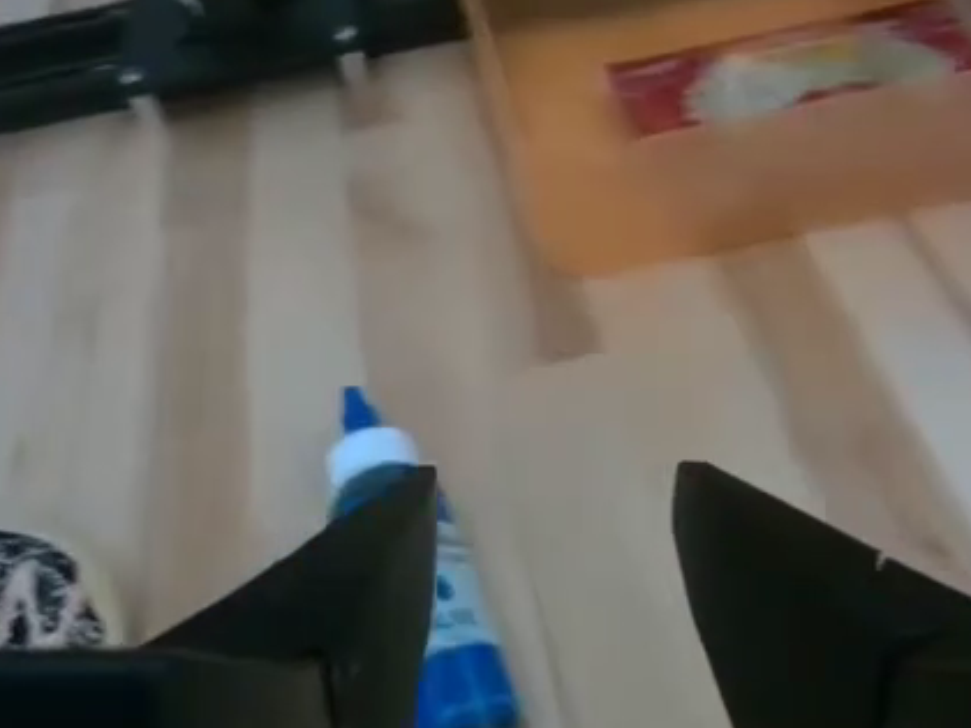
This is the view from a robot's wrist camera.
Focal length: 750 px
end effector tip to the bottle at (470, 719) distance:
3.7 inches
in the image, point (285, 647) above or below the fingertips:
below
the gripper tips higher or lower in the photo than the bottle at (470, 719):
higher
